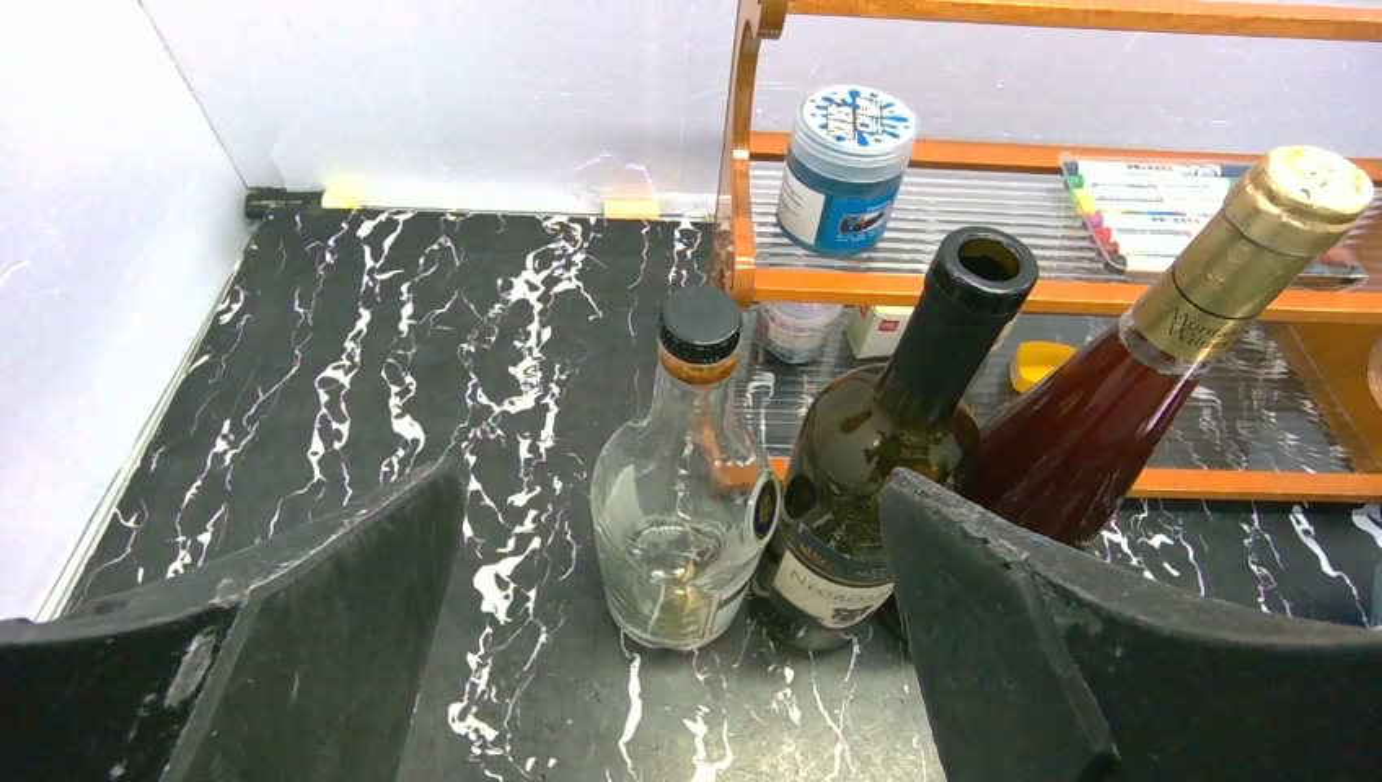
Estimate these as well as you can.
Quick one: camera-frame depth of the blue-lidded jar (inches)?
14.2
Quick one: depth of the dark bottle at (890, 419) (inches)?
10.4
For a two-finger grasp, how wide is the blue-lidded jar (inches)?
2.4
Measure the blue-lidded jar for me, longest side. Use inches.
3.5
